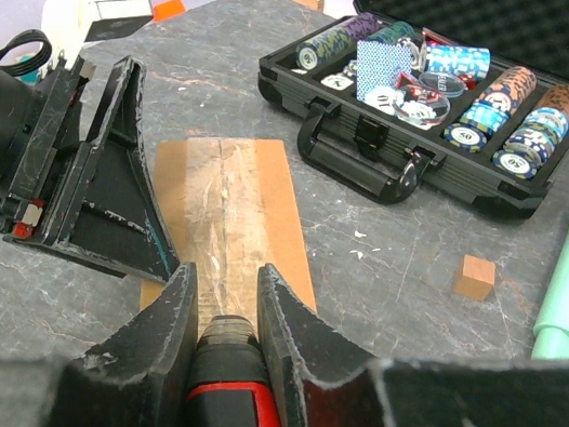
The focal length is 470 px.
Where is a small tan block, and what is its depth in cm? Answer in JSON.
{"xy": [475, 278], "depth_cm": 38.3}
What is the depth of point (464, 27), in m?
0.58
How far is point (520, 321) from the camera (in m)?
0.39
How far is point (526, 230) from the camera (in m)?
0.45
